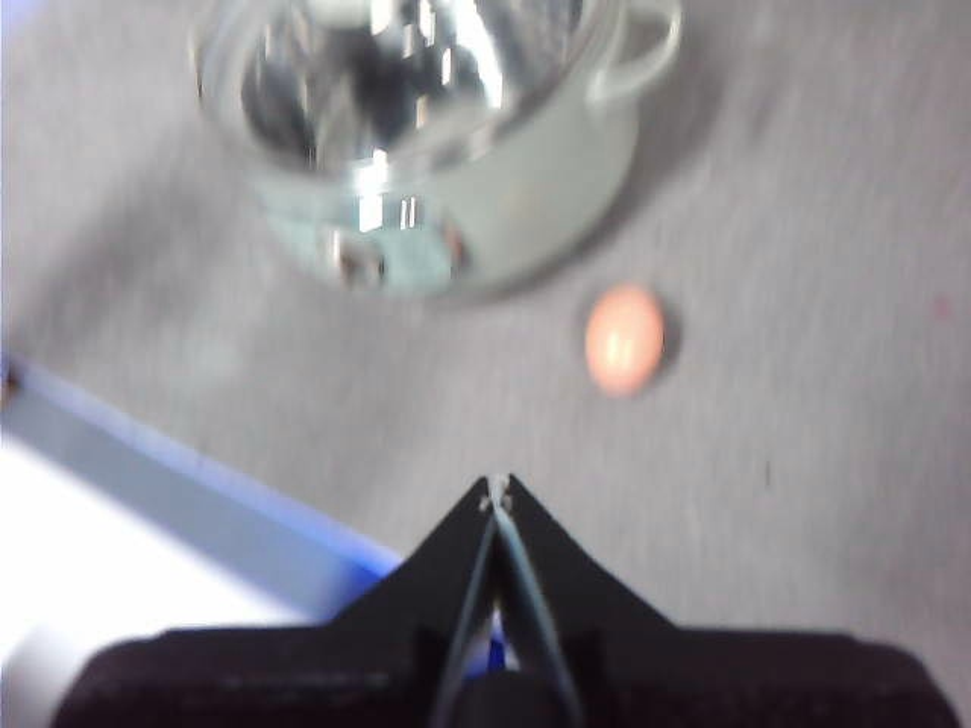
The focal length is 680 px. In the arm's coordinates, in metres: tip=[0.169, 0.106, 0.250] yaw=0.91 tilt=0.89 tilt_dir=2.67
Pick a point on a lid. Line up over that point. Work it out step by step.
Lid: at (331, 87)
Spot straight below the gripper: (603, 639)
Error right in the picture ≈ -0.159 m
Error up in the picture ≈ 0.355 m
Picture right, in the arm's axes = (cos(yaw), sin(yaw)) = (cos(0.91), sin(0.91)) = (0.614, 0.790)
Picture up, in the arm's axes = (-sin(yaw), cos(yaw)) = (-0.790, 0.614)
Move = error right × picture right + error up × picture up = -0.159 × (0.614, 0.790) + 0.355 × (-0.790, 0.614) = (-0.378, 0.092) m
Goal = tip + move = (0.169, 0.106) + (-0.378, 0.092) = (-0.209, 0.198) m
Length of the move = √((-0.378)² + 0.092²) = 0.389 m
Already lined up (within 0.02 m)? 0.389 ≥ 0.02, so no
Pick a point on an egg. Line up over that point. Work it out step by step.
Egg: at (625, 326)
Spot straight below the gripper: (603, 639)
Error right in the picture ≈ 0.026 m
Error up in the picture ≈ 0.153 m
Picture right, in the arm's axes = (cos(yaw), sin(yaw)) = (cos(0.91), sin(0.91)) = (0.614, 0.790)
Picture up, in the arm's axes = (-sin(yaw), cos(yaw)) = (-0.790, 0.614)
Move = error right × picture right + error up × picture up = 0.026 × (0.614, 0.790) + 0.153 × (-0.790, 0.614) = (-0.105, 0.114) m
Goal = tip + move = (0.169, 0.106) + (-0.105, 0.114) = (0.064, 0.220) m
Length of the move = √((-0.105)² + 0.114²) = 0.155 m
Already lined up (within 0.02 m)? 0.155 ≥ 0.02, so no
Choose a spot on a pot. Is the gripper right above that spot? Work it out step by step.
Pot: at (446, 166)
Spot straight below the gripper: (603, 639)
Error right in the picture ≈ -0.050 m
Error up in the picture ≈ 0.197 m
Picture right, in the arm's axes = (cos(yaw), sin(yaw)) = (cos(0.91), sin(0.91)) = (0.614, 0.790)
Picture up, in the arm's axes = (-sin(yaw), cos(yaw)) = (-0.790, 0.614)
Move = error right × picture right + error up × picture up = -0.050 × (0.614, 0.790) + 0.197 × (-0.790, 0.614) = (-0.186, 0.081) m
Goal = tip + move = (0.169, 0.106) + (-0.186, 0.081) = (-0.017, 0.187) m
Length of the move = √((-0.186)² + 0.081²) = 0.203 m
Lined up (within 0.02 m)? 0.203 ≥ 0.02, so no
